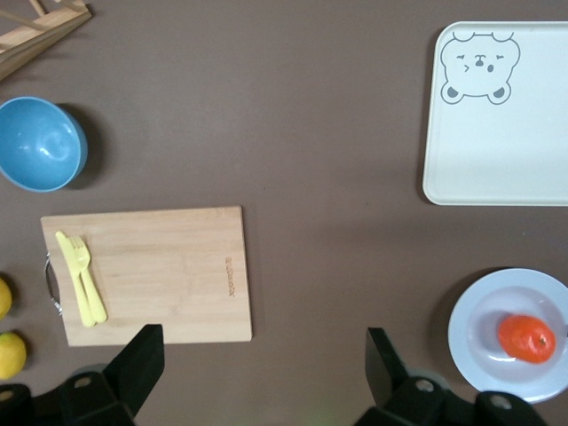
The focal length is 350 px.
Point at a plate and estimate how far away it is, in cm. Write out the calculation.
Pixel: (498, 153)
Edge pixels: (495, 22), (495, 204)
Apparent size = 204 - 22 = 182 px
Real size ≈ 26.9 cm
Distance = focal length · real size / apparent size = 350 · 26.9 / 182 = 51.7 cm
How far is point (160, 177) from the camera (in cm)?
55.2
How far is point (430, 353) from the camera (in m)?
0.617
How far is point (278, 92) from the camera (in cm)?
51.9
